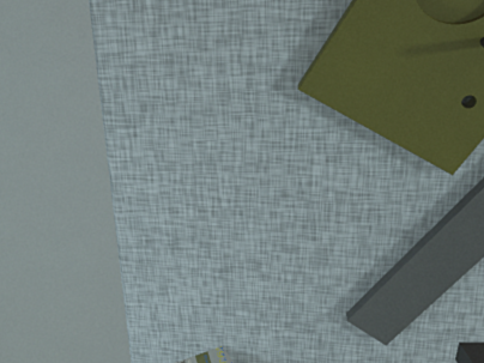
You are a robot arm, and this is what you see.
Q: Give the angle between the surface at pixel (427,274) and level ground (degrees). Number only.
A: 0
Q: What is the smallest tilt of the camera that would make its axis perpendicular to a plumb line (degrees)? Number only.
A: 62
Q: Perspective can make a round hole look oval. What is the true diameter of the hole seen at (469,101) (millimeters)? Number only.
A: 7
